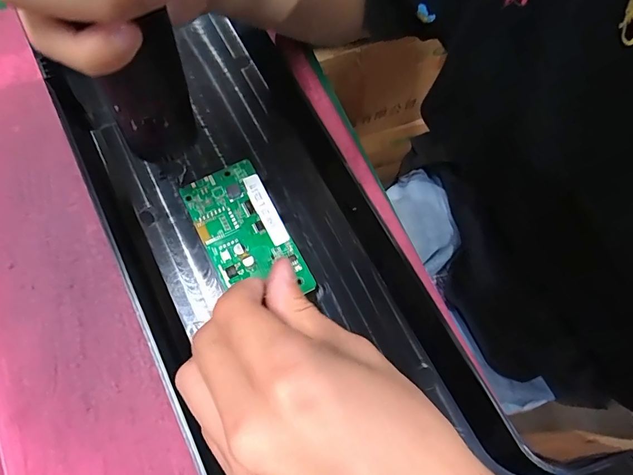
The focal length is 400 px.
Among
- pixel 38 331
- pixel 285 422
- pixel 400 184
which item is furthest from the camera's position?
pixel 400 184

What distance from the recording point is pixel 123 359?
229mm

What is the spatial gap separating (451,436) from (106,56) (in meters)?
0.175

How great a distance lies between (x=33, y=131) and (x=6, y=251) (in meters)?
0.084

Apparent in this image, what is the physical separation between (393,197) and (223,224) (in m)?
0.262

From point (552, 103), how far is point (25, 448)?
15.39 inches

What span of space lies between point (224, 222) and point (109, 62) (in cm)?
11.9

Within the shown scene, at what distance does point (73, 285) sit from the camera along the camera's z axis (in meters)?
0.243

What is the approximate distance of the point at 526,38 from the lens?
276 millimetres

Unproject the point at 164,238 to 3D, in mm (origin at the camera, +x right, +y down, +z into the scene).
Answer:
(-94, 1, 249)

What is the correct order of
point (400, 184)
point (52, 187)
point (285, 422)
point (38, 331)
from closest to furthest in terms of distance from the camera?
point (285, 422) < point (38, 331) < point (52, 187) < point (400, 184)

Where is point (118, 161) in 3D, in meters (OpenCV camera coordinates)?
(-0.123, -0.047, 0.251)

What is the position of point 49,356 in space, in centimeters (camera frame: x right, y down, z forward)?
(-15.1, 6.7, 22.9)

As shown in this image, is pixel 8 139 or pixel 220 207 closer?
pixel 220 207

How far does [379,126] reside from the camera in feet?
2.863

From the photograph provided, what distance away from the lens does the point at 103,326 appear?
23.4 cm

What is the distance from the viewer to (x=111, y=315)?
236mm

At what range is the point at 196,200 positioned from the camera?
248 millimetres

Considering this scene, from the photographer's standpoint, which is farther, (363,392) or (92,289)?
(92,289)

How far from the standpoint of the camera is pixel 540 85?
291mm

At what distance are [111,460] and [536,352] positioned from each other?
1.067 feet

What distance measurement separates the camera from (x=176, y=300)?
242mm

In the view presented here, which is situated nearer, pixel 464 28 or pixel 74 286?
pixel 74 286
